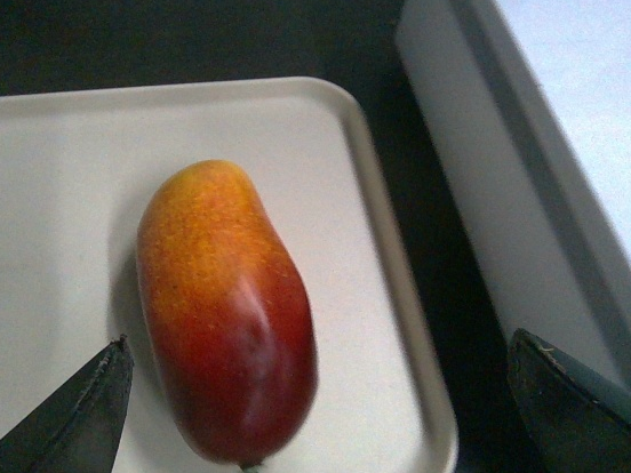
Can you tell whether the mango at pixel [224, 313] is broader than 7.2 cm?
No
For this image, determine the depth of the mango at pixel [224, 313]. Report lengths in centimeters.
It's roughly 15.3 cm from the lens.
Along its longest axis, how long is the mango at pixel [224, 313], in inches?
I make the mango at pixel [224, 313] about 4.5 in.
